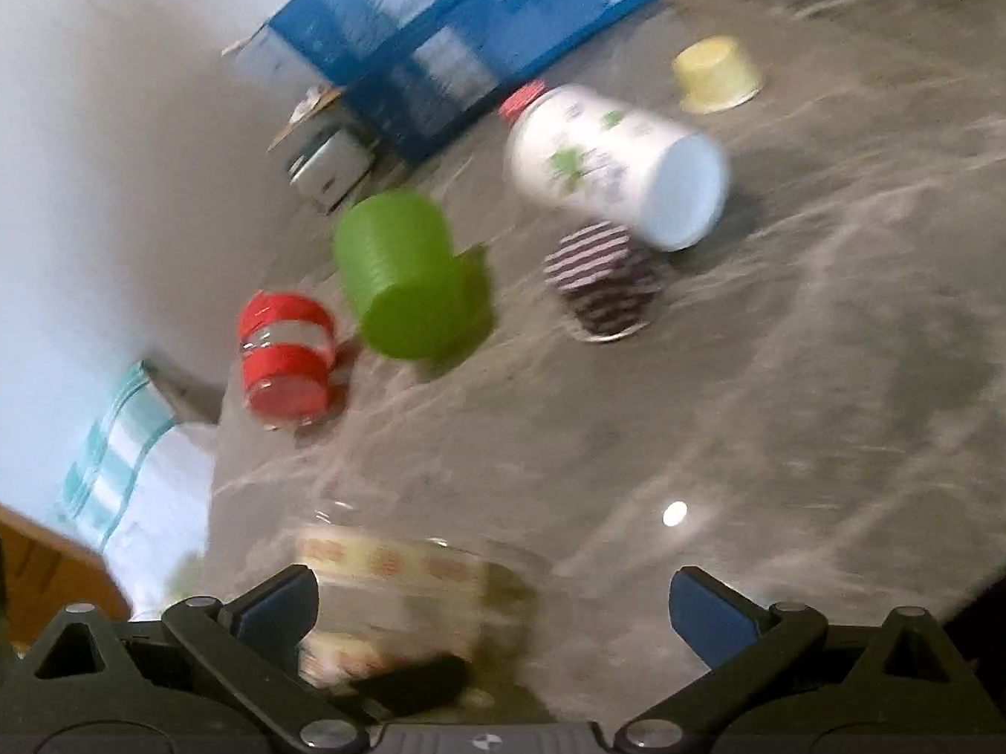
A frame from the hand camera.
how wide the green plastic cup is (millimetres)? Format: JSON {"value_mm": 59}
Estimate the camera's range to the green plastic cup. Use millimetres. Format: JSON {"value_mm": 265}
